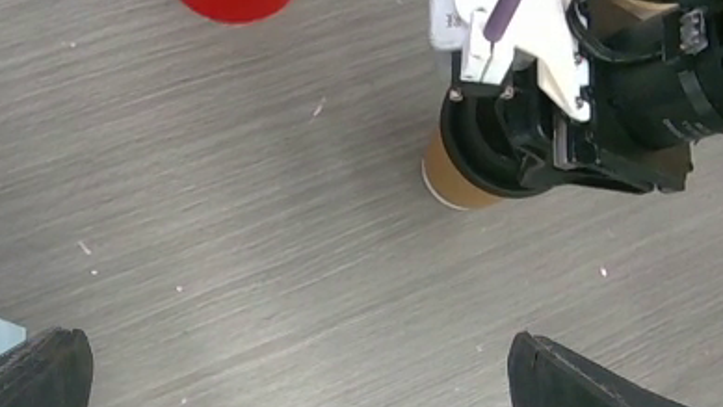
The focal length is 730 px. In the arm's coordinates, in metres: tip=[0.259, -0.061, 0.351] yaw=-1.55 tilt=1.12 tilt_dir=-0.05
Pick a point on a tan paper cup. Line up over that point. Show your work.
Tan paper cup: pixel (446, 183)
Spot straight below the gripper: (230, 401)
Gap right in the picture ~ 0.142 m
Gap up in the picture ~ 0.144 m
Picture right, in the arm's axes = (cos(yaw), sin(yaw)) = (cos(-1.55), sin(-1.55)) = (0.021, -1.000)
Picture up, in the arm's axes = (-sin(yaw), cos(yaw)) = (1.000, 0.021)
Move = gap right * picture right + gap up * picture up = 0.142 * (0.021, -1.000) + 0.144 * (1.000, 0.021) = (0.147, -0.139) m
Target = tip + move = (0.259, -0.061) + (0.147, -0.139) = (0.406, -0.200) m
Distance to move = sqrt(0.147**2 + (-0.139)**2) = 0.202 m
Lined up to begin with (within 0.02 m)? 0.202 >= 0.02, so no
